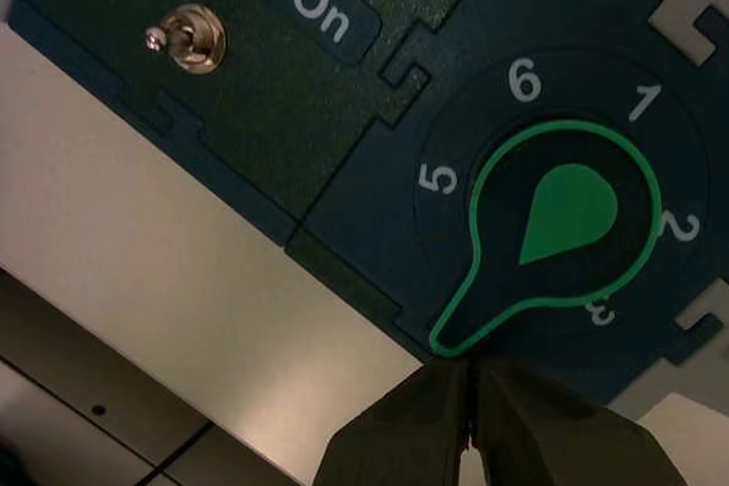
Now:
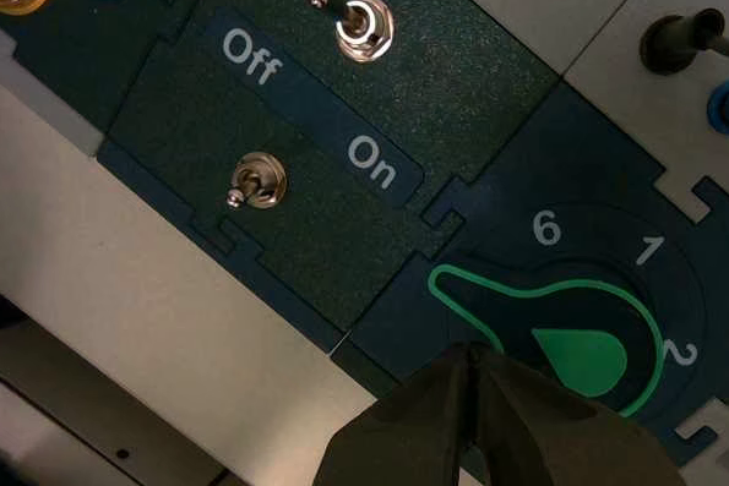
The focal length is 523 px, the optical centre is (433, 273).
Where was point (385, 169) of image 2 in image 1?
[337, 18]
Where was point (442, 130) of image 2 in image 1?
out of view
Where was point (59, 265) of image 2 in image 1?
[7, 193]
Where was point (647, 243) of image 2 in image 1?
[641, 93]
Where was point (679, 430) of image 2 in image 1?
[678, 319]
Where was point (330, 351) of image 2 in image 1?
[284, 244]
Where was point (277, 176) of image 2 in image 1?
[213, 32]
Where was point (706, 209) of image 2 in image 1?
[710, 48]
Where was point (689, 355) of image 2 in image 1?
[690, 229]
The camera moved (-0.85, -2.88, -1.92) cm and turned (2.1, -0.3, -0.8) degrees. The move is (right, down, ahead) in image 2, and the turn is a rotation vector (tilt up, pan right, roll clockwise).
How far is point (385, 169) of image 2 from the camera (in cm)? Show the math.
Same point in image 1: (337, 18)
Lens distortion: small
Corrected for the turn = (337, 18) rotated by (-2.1, 0.3, 0.8) degrees = (345, 40)
Disparity in y = 40 - 169 = -129 px
Pixels from centre = 40 - 273 = -233 px
Depth = (focal length * move down - pixels from centre * move ahead) / disparity = (523 * (-2.88) - (-233) * (-1.92)) / (-129) = (-1506.24 - 447.36) / (-129) = -1953.6 / (-129) = 15.1 cm
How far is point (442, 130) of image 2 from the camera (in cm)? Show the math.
Same point in image 1: out of view, so can't triangulate
Estimated depth: about 14.3 cm
